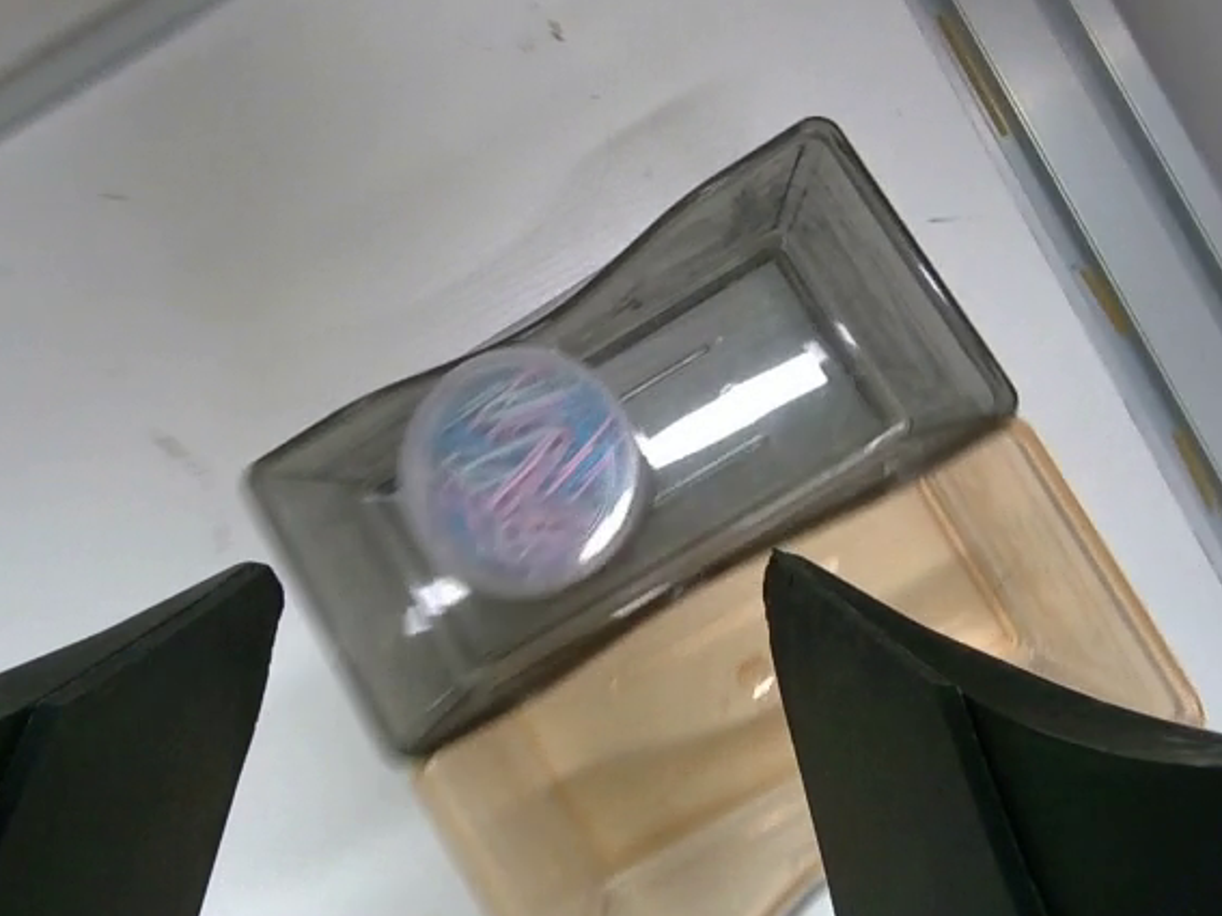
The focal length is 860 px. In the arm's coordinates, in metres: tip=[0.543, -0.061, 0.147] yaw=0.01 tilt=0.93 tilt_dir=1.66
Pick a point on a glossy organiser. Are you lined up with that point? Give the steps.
Glossy organiser: at (623, 817)
Spot straight below the gripper: (552, 560)
Gap right in the picture ≈ 0.014 m
Gap up in the picture ≈ -0.080 m
Picture right, in the arm's axes = (cos(yaw), sin(yaw)) = (cos(0.01), sin(0.01)) = (1.000, 0.010)
Picture up, in the arm's axes = (-sin(yaw), cos(yaw)) = (-0.010, 1.000)
Move = gap right × picture right + gap up × picture up = 0.014 × (1.000, 0.010) + (-0.080) × (-0.010, 1.000) = (0.015, -0.080) m
New position = tip + move = (0.543, -0.061) + (0.015, -0.080) = (0.558, -0.141) m
Distance to move = √(0.015² + (-0.080)²) = 0.081 m
Lined up (within 0.02 m)? 0.081 ≥ 0.02, so no
